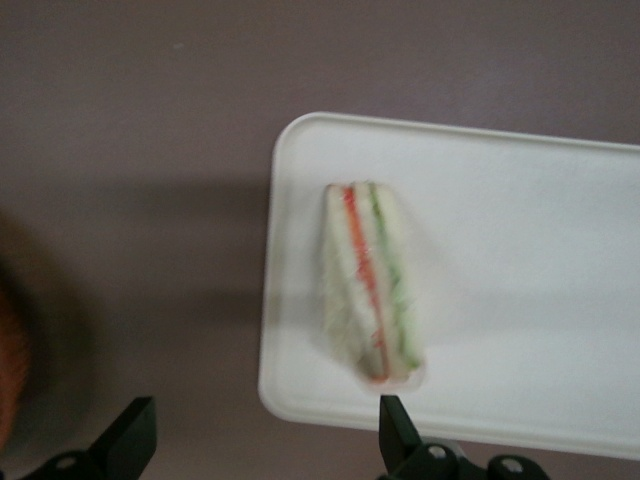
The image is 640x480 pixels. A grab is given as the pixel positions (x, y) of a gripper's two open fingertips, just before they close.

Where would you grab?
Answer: [[328, 342], [440, 343]]

